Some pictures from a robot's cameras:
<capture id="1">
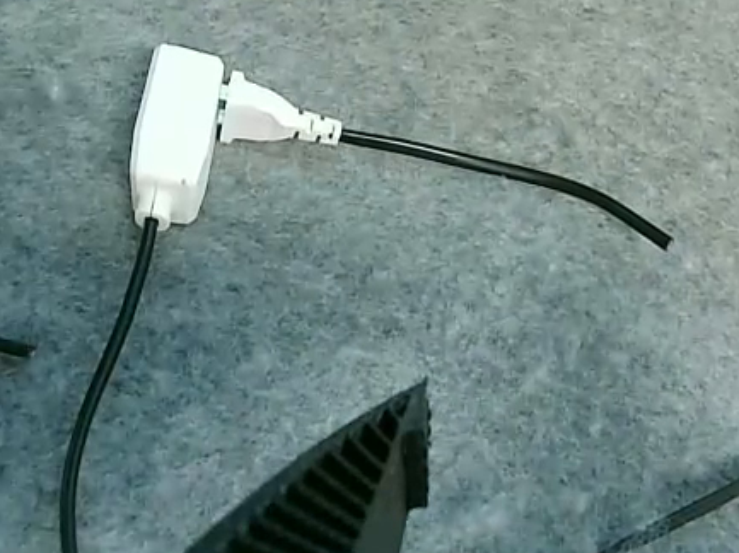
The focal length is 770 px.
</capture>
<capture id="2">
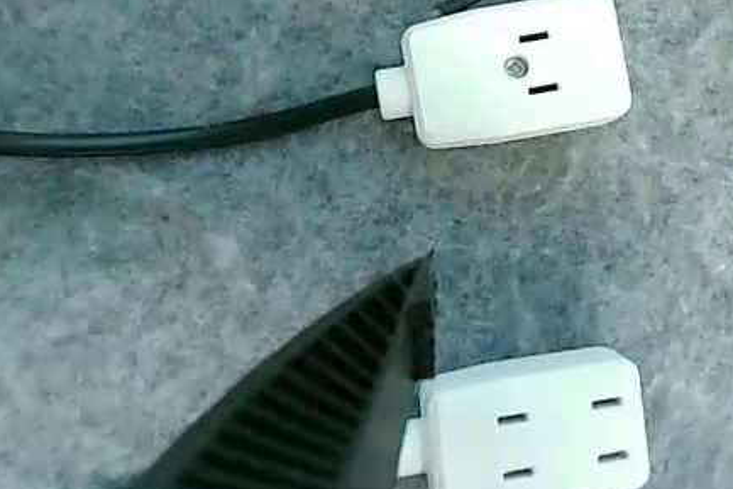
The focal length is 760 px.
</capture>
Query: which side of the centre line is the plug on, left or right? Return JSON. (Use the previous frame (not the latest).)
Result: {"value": "left"}
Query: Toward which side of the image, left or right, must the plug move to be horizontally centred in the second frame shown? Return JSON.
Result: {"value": "left"}
